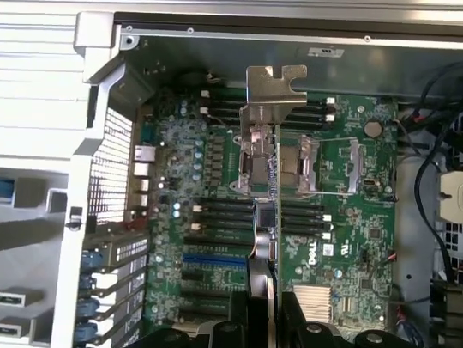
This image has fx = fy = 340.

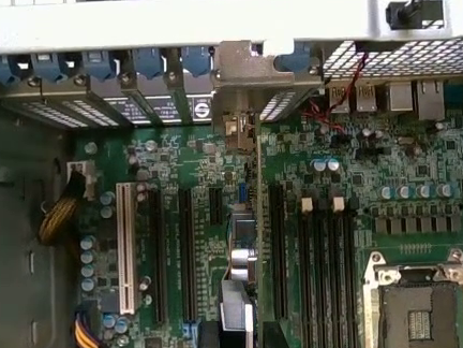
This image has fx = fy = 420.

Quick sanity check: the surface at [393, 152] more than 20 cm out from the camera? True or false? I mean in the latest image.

true

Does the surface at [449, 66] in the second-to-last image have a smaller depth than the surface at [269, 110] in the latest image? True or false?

false

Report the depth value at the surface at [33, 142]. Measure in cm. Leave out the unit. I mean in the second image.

23.6

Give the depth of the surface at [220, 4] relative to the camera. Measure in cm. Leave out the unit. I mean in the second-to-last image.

45.0

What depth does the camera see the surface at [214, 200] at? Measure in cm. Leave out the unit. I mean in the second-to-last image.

39.9

